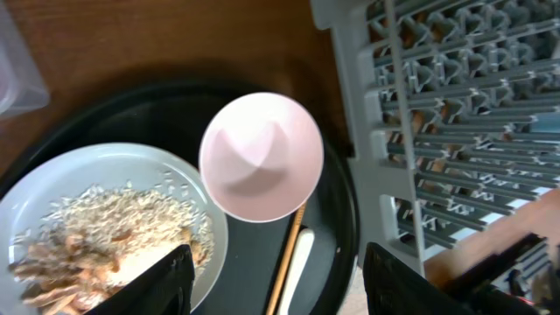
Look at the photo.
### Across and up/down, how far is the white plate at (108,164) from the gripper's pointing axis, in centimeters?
15.2 cm to the left, then 4.3 cm down

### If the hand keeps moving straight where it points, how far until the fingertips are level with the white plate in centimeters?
roughly 15.0 cm

